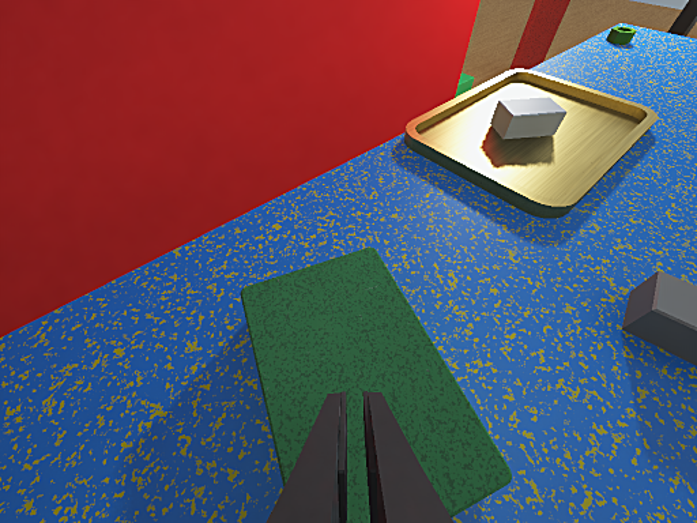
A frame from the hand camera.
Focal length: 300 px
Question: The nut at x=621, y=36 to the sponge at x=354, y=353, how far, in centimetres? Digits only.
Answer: 56.8

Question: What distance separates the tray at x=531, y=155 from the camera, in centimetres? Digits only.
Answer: 24.6

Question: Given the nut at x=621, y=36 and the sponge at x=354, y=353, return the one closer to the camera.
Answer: sponge

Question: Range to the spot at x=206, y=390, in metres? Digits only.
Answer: 0.139

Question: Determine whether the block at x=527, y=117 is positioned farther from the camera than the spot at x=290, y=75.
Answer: No

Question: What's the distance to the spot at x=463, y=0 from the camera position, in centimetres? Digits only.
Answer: 57.5

